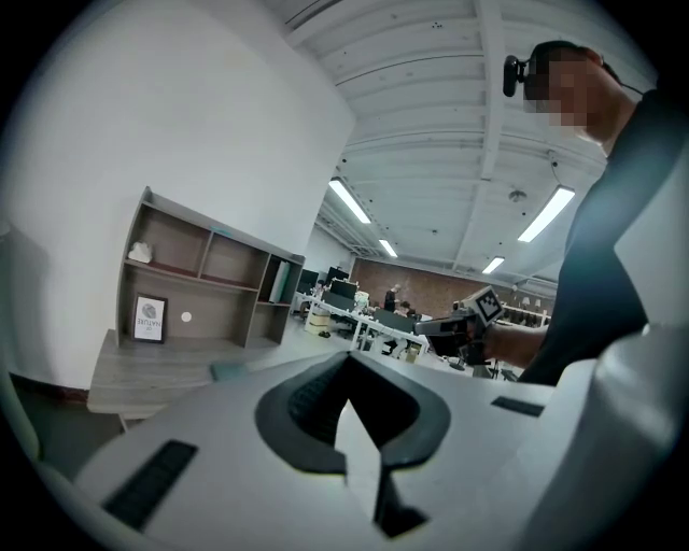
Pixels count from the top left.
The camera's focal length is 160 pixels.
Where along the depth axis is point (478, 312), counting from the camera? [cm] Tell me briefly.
The depth is 26.7 centimetres.

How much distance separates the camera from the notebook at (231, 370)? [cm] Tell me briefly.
Around 53.5 centimetres.

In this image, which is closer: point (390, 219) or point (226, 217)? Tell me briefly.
It's point (226, 217).

